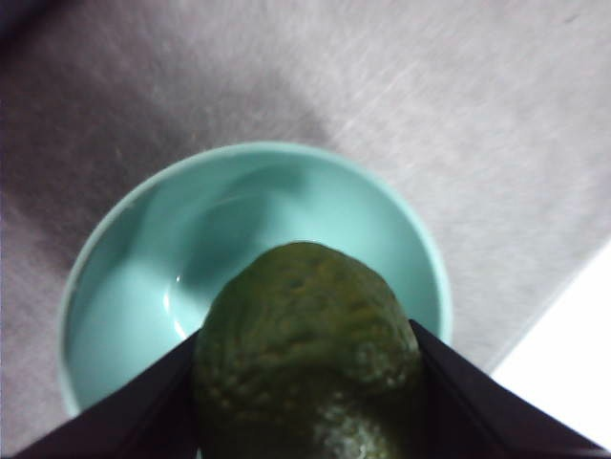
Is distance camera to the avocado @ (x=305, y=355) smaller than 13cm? yes
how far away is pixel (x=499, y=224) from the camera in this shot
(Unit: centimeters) 22.0
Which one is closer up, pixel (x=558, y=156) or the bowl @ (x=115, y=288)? bowl @ (x=115, y=288)
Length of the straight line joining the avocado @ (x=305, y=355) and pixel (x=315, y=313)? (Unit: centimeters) 0.9
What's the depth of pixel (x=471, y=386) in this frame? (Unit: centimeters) 8.4
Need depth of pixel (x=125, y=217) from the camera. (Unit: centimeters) 13.2
